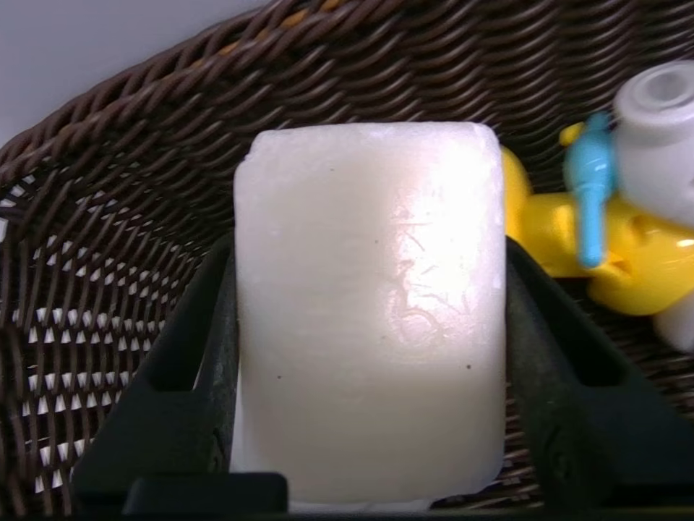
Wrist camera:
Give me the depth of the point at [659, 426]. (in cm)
Roughly 7.5 centimetres from the viewpoint.
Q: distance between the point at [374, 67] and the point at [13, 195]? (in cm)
12.4 centimetres
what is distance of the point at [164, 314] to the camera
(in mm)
Roughly 200 millimetres from the viewpoint.
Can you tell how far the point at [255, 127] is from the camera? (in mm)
The depth is 149 millimetres.
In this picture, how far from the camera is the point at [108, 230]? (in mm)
I'd say 176 millimetres.
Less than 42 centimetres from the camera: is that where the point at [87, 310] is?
yes
